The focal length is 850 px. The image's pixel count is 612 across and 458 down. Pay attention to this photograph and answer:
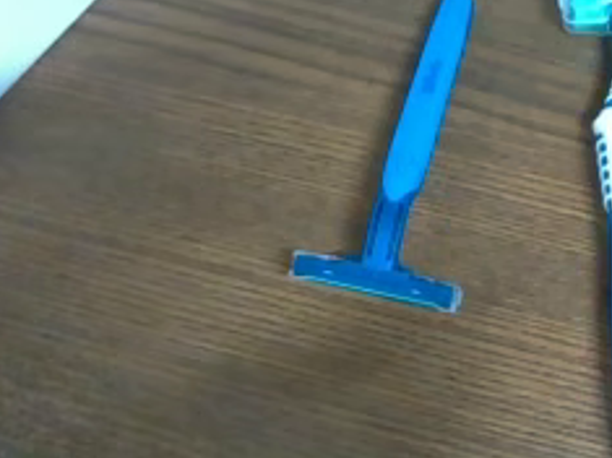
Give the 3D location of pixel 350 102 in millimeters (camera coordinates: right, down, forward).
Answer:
(14, -38, 254)

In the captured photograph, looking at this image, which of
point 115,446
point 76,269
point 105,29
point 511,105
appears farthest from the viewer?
point 105,29

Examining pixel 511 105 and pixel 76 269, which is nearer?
pixel 76 269

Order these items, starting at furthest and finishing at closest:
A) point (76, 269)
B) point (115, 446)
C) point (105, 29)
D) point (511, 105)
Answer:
point (105, 29), point (511, 105), point (76, 269), point (115, 446)

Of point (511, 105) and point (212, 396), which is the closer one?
point (212, 396)

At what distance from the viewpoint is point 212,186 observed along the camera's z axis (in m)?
0.24

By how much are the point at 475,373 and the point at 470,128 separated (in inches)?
3.08

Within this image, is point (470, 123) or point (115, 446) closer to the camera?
point (115, 446)

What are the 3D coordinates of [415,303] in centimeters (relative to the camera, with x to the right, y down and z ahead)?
(2.9, 1.9, 21.5)

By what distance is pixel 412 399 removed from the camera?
201 mm

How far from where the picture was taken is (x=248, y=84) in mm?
260

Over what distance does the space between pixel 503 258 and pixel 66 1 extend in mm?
155

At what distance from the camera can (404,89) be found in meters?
0.26

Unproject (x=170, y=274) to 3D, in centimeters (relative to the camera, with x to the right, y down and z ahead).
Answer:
(-3.3, 1.2, 22.5)

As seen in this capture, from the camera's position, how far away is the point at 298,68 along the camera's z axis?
263 millimetres

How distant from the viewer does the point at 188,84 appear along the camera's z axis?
0.26 metres

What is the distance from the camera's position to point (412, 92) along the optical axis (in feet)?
0.79

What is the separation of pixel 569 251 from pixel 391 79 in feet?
0.26

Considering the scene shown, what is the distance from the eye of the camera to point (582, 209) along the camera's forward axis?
8.99 inches

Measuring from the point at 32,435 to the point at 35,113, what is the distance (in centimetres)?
9.8

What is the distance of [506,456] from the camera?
0.628 feet

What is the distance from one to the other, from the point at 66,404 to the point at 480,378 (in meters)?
0.10

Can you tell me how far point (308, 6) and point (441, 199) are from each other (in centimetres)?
8.6
